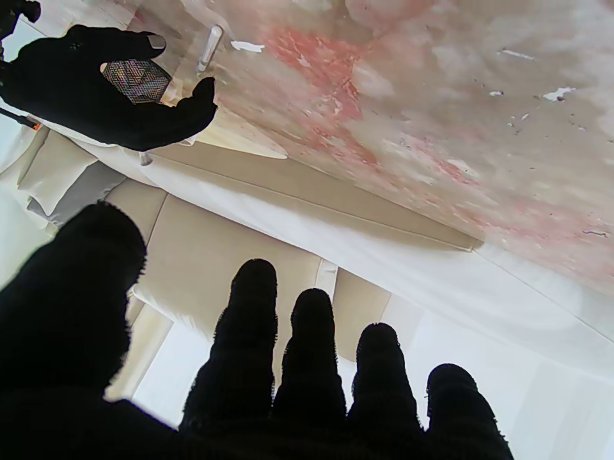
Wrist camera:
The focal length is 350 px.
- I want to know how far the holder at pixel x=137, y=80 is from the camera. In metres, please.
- 0.495 m
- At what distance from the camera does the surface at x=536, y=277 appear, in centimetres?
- 47.5 cm
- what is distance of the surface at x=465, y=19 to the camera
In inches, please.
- 5.6 in
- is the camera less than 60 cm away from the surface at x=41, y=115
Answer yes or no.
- yes
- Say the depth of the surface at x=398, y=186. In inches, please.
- 17.7 in
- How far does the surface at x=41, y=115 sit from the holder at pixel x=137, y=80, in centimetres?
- 24.1 cm
